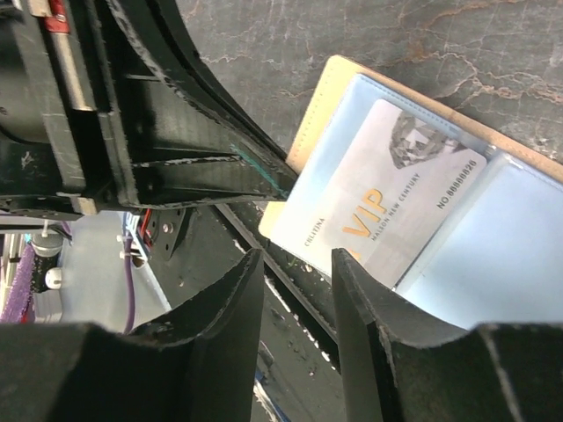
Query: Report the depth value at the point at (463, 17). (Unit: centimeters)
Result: I'd say 17.1 centimeters.
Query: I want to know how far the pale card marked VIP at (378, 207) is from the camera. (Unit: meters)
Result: 0.175 meters, roughly.
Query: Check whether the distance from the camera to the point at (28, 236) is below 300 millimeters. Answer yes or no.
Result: no
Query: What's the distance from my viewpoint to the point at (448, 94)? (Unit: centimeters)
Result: Somewhere near 17.5 centimeters.
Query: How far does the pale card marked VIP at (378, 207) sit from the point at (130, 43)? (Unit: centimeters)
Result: Around 12.6 centimeters.
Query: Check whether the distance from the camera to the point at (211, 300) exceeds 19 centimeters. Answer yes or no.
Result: no
